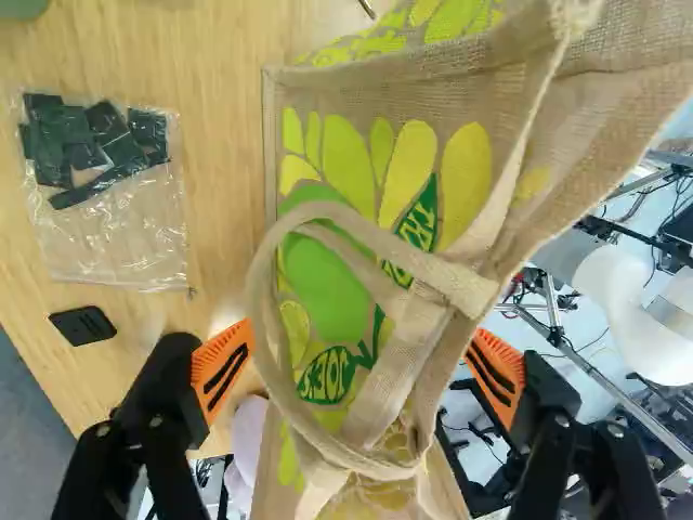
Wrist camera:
Input: Which one is closer up, the surface at (168, 453) or the surface at (491, 465)?
1) the surface at (491, 465)
2) the surface at (168, 453)
Output: 2
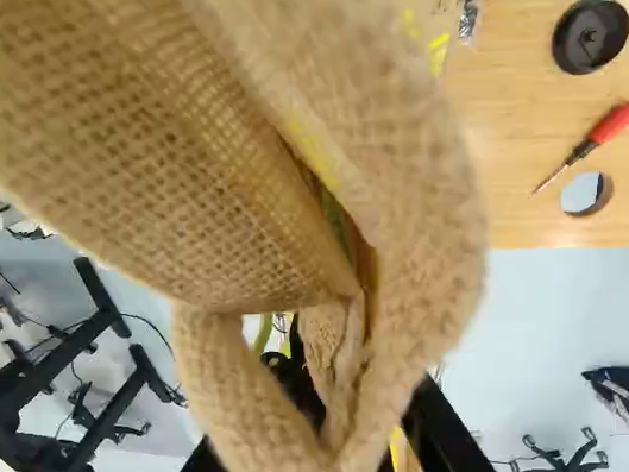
Input: Which one is closer up, the surface at (623, 50) or the surface at (623, 441)?
1) the surface at (623, 441)
2) the surface at (623, 50)
Output: 2
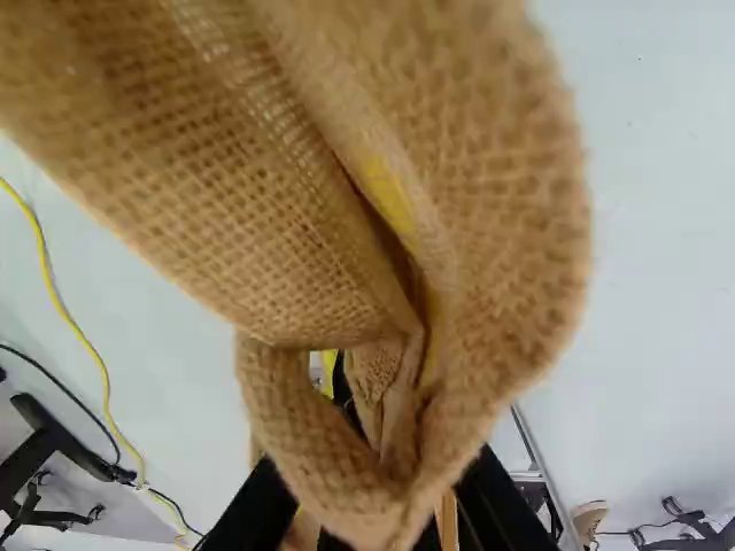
Input: Which one is closer up, the surface at (657, 161) or the surface at (325, 455)?
1) the surface at (657, 161)
2) the surface at (325, 455)
Output: 2
